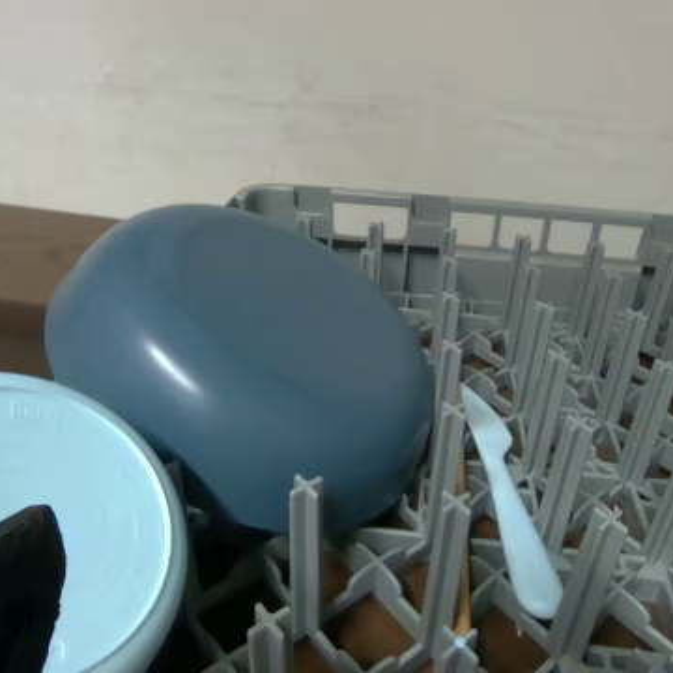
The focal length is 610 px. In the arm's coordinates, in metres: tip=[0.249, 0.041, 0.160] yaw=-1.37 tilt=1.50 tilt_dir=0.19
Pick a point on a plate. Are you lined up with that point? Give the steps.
Plate: at (243, 382)
Where the gripper would land if lowered vertically: below the image
Gap right in the image ≈ -0.052 m
Gap up in the image ≈ 0.137 m
Image right, in the arm's axes = (cos(yaw), sin(yaw)) = (cos(-1.37), sin(-1.37)) = (0.199, -0.980)
Image up, in the arm's axes = (-sin(yaw), cos(yaw)) = (0.980, 0.199)
Move = gap right · image right + gap up · image up = -0.052 · (0.199, -0.980) + 0.137 · (0.980, 0.199) = (0.124, 0.078) m
Target = tip + move = (0.249, 0.041) + (0.124, 0.078) = (0.373, 0.119) m
Distance to move = √(0.124² + 0.078²) = 0.146 m
Lined up (within 0.02 m)? 0.146 ≥ 0.02, so no
